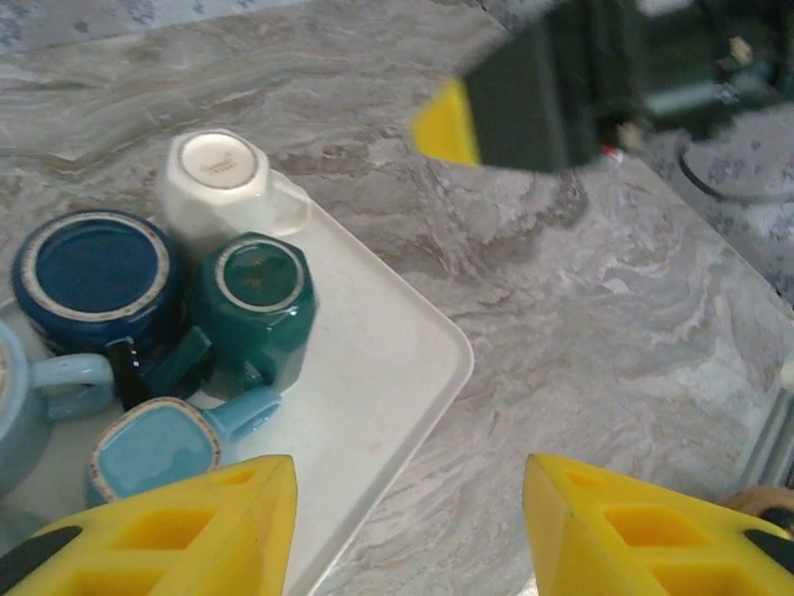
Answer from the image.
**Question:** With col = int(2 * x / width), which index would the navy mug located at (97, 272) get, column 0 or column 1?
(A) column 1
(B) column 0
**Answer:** (B) column 0

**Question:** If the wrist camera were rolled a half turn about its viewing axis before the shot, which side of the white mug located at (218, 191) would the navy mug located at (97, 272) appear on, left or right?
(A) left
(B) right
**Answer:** (B) right

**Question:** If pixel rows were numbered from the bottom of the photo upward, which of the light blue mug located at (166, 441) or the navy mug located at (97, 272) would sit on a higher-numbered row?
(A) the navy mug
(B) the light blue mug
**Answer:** (A) the navy mug

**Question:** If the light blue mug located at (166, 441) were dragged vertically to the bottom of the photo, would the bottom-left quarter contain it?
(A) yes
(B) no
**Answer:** (A) yes

